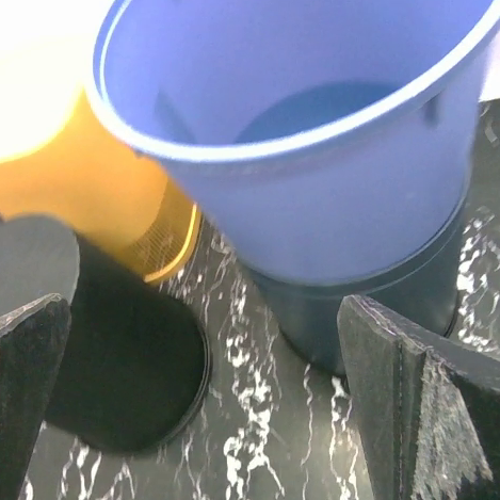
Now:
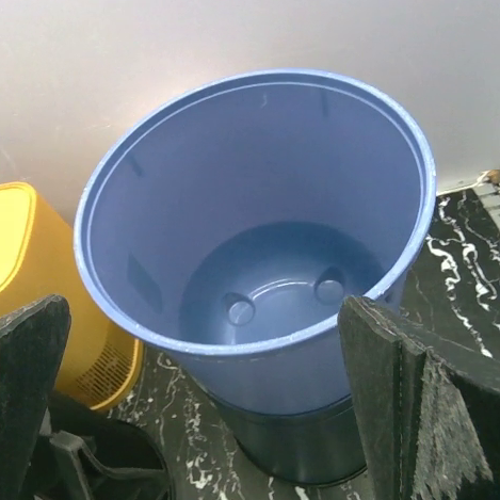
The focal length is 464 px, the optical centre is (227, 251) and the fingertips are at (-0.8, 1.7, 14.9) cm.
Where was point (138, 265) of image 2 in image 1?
[169, 108]
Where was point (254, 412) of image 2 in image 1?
[290, 278]
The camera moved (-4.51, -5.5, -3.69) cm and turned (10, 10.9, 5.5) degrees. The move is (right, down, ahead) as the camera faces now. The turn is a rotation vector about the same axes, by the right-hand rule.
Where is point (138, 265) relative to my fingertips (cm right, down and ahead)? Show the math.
Match in image 1: (169, 108)
Lens distortion: small
Without the rotation = (169, 108) rotated by (-10, -10.9, -5.5) degrees = (70, 199)
Parallax in x = 70 - 138 = -68 px
Pixels from centre = 70 - 227 = -157 px
Depth = (focal length · move right - pixels from centre · move ahead) / parallax = (464 · (-4.51) - (-157) · (-3.69)) / (-68) = (-2092.64 - 579.33) / (-68) = -2671.97 / (-68) = 39.3 cm
Right of the camera = (x - centre x) · depth / focal length = (138 - 227) · 39.3 / 464 = -7.5 cm
Down from the camera = (y - centre y) · depth / focal length = (265 - 251) · 39.3 / 464 = 1.2 cm
From the fingertips = (right, down, depth) - fingertips = (-7.5, 1.2, 39.3) - (-0.8, 1.7, 14.9) = (-6.7, -0.5, 24.4) cm
Would closing now pinch that exact spot? no
